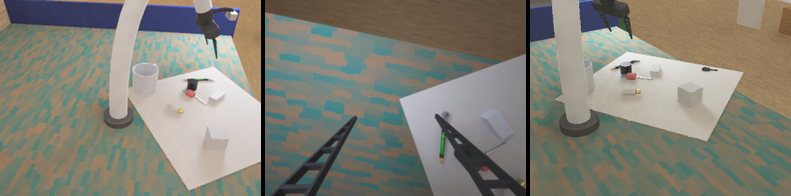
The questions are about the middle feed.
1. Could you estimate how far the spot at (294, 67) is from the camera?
18.9 centimetres, roughly.
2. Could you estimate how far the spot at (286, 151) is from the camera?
20.8 centimetres, roughly.
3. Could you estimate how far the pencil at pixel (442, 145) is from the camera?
19.2 centimetres, roughly.
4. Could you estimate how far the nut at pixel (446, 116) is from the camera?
19.2 centimetres, roughly.
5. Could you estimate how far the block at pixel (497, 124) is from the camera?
18.0 centimetres, roughly.
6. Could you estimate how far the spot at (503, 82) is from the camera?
18.7 centimetres, roughly.
